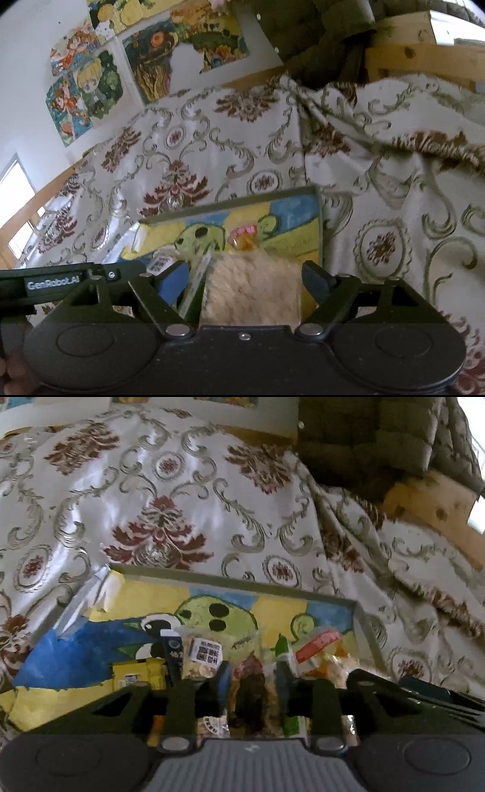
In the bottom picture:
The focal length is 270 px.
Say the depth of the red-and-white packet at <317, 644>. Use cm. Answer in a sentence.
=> The red-and-white packet at <317, 644> sits 24.2 centimetres from the camera.
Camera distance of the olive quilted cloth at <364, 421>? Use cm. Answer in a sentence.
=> The olive quilted cloth at <364, 421> appears at a camera distance of 51.8 centimetres.
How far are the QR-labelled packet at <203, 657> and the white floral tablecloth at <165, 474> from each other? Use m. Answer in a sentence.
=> The straight-line distance between the QR-labelled packet at <203, 657> and the white floral tablecloth at <165, 474> is 0.372 metres.
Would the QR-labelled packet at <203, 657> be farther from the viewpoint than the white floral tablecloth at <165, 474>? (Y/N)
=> N.
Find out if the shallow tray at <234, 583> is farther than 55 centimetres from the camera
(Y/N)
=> N.
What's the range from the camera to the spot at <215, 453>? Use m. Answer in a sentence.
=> The distance from the camera to the spot at <215, 453> is 0.501 metres.
